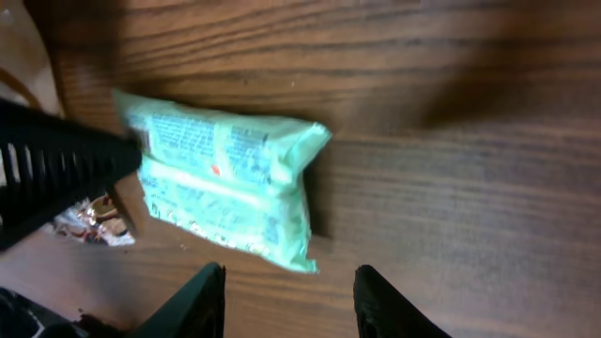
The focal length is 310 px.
further back: pixel x=318, y=164 or pixel x=520, y=207 - Pixel x=318, y=164.
further back: pixel x=524, y=233 or pixel x=193, y=222 - Pixel x=193, y=222.
viewer distance to pixel x=148, y=59 - 6.2 inches.
measured depth of pixel x=159, y=197 - 6.8 inches.
range pixel x=318, y=164 to pixel x=520, y=207 - 3.2 inches.
